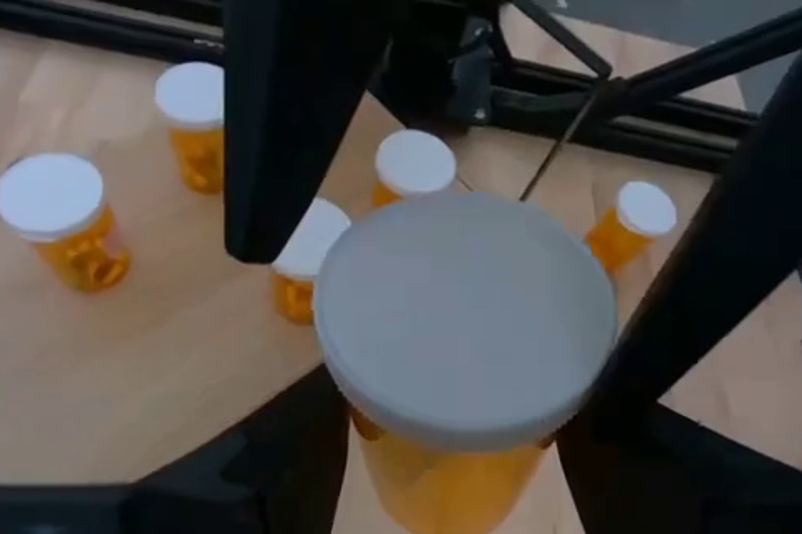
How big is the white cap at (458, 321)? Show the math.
True span ~ 4.4 cm
Edge pixels: (315, 321), (615, 321)
Apparent span = 615 - 315 = 300 px
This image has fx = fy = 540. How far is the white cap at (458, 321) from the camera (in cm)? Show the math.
Depth = focal length * true span / apparent span = 540 * 4.4 / 300 = 7.9 cm
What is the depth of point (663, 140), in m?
0.502
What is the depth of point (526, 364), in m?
0.074
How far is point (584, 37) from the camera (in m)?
0.572
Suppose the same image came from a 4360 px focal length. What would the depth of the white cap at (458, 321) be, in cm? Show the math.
Depth = focal length * true span / apparent span = 4360 * 4.4 / 300 = 63.9 cm
